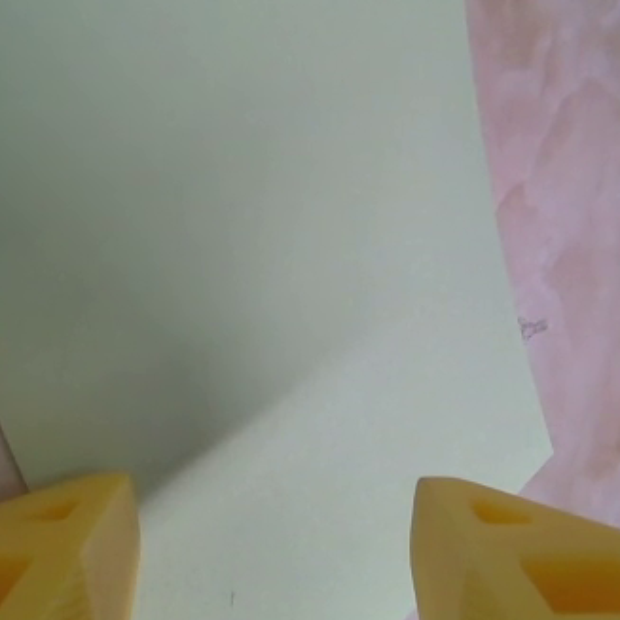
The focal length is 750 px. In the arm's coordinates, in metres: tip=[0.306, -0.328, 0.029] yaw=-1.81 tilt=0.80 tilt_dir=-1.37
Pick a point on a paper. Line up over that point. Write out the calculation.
Paper: at (143, 14)
Going straight down, the gripper lands at: (207, 473)
Offset right in the picture ~ -0.009 m
Offset up in the picture ~ 0.061 m
Picture right, in the arm's axes = (cos(yaw), sin(yaw)) = (cos(-1.81), sin(-1.81)) = (-0.237, -0.972)
Picture up, in the arm's axes = (-sin(yaw), cos(yaw)) = (0.972, -0.237)
Move = offset right * picture right + offset up * picture up = -0.009 * (-0.237, -0.972) + 0.061 * (0.972, -0.237) = (0.061, -0.006) m
Goal = tip + move = (0.306, -0.328) + (0.061, -0.006) = (0.367, -0.334) m
Length of the move = sqrt(0.061**2 + (-0.006)**2) = 0.061 m
Lined up to begin with (within 0.02 m)? 0.061 >= 0.02, so no
